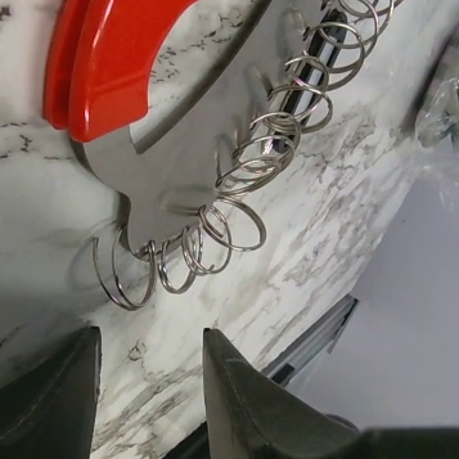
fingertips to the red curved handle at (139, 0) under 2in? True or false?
False
